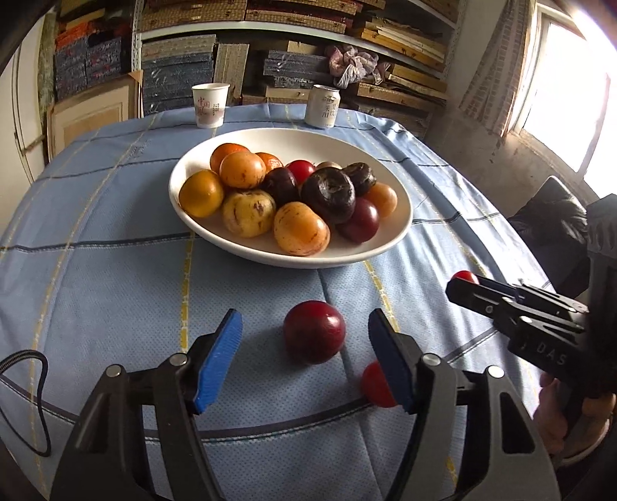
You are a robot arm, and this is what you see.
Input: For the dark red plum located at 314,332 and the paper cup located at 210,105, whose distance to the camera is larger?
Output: The paper cup.
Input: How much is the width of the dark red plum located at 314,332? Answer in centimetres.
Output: 3.6 cm.
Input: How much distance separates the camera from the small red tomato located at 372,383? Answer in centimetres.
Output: 12.0 cm.
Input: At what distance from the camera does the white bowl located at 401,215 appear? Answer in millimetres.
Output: 223 mm.
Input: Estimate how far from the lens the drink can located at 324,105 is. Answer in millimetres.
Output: 401 mm.
